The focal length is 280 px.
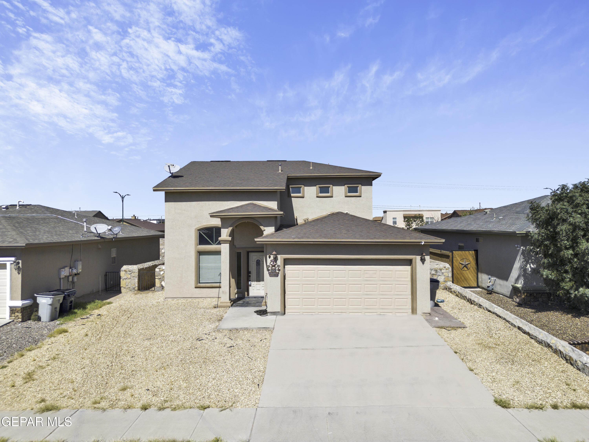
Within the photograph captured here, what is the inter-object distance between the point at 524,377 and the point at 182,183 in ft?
48.7

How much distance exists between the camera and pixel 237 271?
13.9 meters

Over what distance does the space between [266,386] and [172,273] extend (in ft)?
30.8

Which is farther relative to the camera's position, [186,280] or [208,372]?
[186,280]

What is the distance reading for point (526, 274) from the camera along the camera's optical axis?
12211 mm

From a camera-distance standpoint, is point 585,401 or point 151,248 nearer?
point 585,401

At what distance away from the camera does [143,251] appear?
21125 mm

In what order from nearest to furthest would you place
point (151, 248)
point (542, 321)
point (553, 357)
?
1. point (553, 357)
2. point (542, 321)
3. point (151, 248)

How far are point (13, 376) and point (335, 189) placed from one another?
14.9 meters

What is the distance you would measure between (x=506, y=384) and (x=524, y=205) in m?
13.7

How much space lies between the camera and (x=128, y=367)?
282 inches

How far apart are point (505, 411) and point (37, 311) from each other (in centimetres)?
1532

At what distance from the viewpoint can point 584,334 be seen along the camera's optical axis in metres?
8.70

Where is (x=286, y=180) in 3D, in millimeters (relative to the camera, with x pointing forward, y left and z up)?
(16281, 442, 2380)

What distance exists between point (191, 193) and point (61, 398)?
970 cm

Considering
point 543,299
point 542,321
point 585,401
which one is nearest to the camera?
point 585,401

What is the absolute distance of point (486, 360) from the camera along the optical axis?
739cm

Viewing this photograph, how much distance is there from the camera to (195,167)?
1728 centimetres

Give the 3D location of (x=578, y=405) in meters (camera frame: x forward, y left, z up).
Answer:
(5.61, -5.72, -3.72)

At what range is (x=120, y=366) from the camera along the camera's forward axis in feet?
23.7

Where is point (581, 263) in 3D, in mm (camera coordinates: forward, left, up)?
(9875, -10166, -1513)

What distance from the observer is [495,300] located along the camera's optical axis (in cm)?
1272
